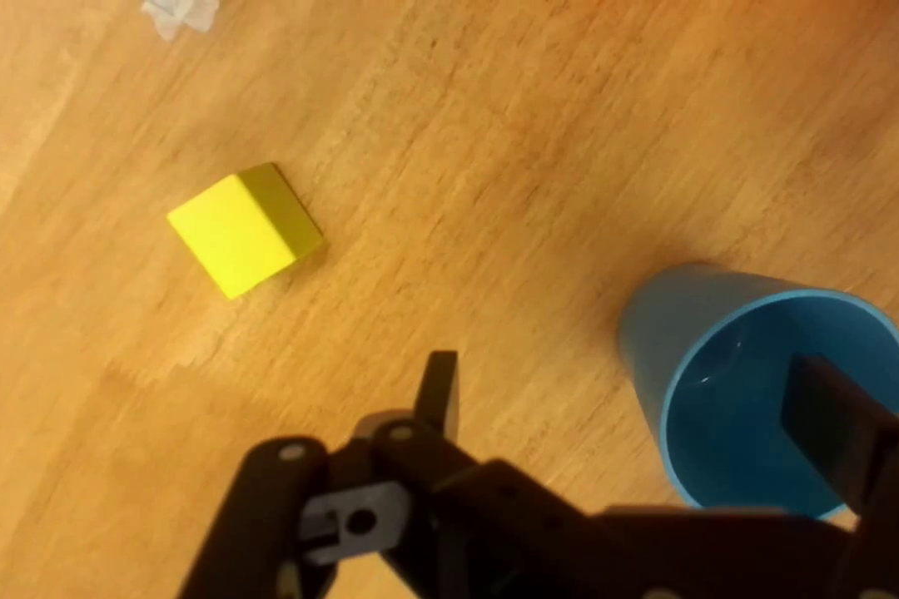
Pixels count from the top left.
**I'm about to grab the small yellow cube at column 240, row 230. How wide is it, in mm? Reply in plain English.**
The true width of the small yellow cube at column 240, row 230 is 41 mm.

